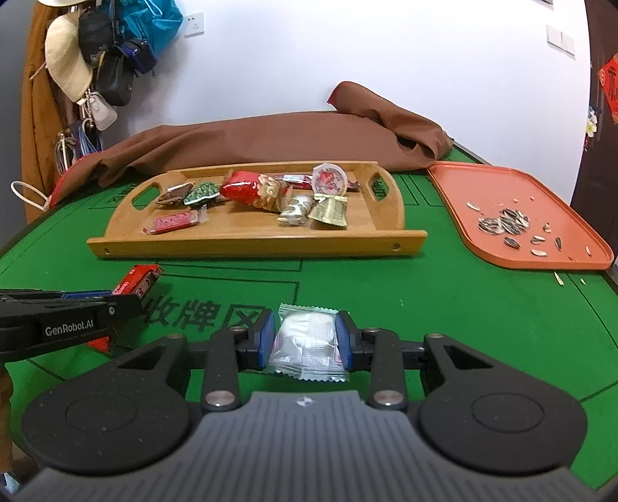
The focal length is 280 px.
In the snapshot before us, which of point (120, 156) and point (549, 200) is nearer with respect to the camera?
point (549, 200)

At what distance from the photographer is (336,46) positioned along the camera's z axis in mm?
810

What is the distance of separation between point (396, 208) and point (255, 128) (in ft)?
1.221

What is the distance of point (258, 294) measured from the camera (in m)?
0.238

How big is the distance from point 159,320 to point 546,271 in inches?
15.53

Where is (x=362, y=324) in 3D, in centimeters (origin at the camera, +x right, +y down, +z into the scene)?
(4.2, 5.9, 20.6)

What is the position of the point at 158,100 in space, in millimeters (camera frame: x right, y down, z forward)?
(-599, -594, 958)

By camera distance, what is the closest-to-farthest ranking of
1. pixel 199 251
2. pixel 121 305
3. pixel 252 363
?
1. pixel 252 363
2. pixel 121 305
3. pixel 199 251

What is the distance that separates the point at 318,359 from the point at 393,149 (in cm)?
47.6

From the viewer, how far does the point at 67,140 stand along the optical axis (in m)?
0.696

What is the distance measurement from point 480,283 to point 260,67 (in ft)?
3.215

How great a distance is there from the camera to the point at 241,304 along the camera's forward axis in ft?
0.752

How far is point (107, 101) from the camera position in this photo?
2.211ft

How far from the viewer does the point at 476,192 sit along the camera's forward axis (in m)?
0.411

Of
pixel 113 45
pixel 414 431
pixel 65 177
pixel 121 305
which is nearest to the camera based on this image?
pixel 414 431

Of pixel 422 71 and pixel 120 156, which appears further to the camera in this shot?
pixel 422 71

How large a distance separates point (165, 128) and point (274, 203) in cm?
43.6

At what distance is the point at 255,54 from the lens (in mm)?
848

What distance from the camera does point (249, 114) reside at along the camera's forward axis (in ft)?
3.196

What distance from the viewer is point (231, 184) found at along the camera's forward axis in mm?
331

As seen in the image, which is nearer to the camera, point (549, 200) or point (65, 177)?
point (549, 200)

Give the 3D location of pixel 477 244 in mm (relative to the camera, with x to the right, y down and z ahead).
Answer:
(196, -2, 286)

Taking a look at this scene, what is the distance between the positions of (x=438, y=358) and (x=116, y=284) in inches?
11.55
